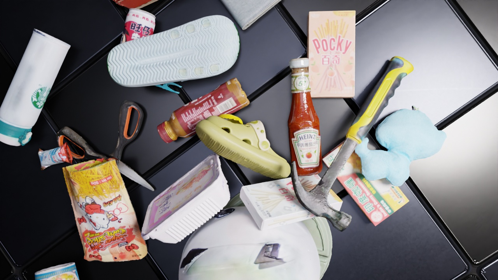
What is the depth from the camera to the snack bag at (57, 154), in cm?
70.5
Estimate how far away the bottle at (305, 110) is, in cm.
63.6
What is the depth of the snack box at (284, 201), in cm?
61.0
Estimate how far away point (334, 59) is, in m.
0.644
